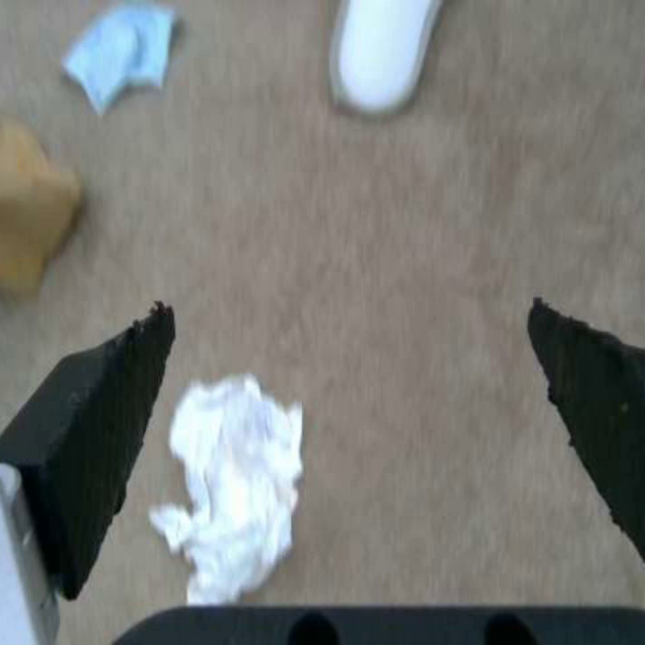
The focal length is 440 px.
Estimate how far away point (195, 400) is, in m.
0.332
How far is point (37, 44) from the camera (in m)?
0.583
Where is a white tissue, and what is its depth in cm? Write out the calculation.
Position in the image: (122, 52)
Opposite edges: (70, 77), (170, 32)
Size in pixels = √((170 - 70)² + (77 - 32)²) = 110 px
Actual size ≈ 12.6 cm
Distance = focal length × actual size / size in pixels = 440 × 12.6 / 110 = 50.4 cm
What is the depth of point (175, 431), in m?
0.324
